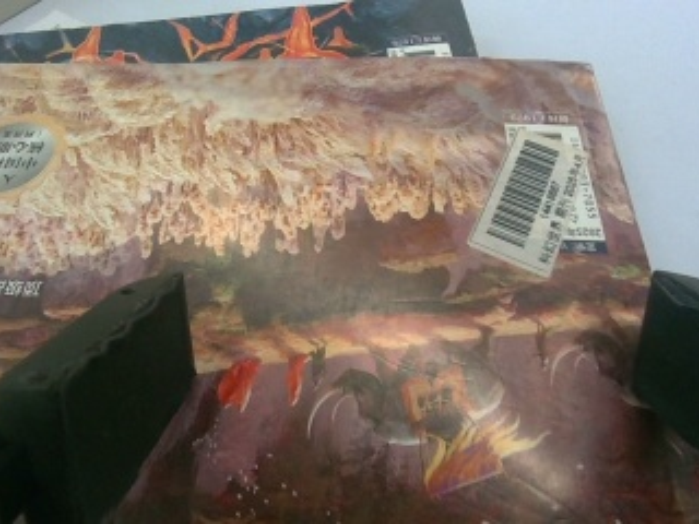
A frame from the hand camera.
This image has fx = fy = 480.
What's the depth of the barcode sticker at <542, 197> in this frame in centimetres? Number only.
11
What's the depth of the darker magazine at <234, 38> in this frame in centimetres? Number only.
16
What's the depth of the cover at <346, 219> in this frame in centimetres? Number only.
12
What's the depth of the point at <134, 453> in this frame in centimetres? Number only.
7
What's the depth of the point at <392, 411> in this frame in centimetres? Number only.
9
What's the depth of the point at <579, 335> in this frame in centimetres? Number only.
10
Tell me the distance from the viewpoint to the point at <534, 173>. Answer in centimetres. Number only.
12
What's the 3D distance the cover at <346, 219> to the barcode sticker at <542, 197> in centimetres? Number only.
5
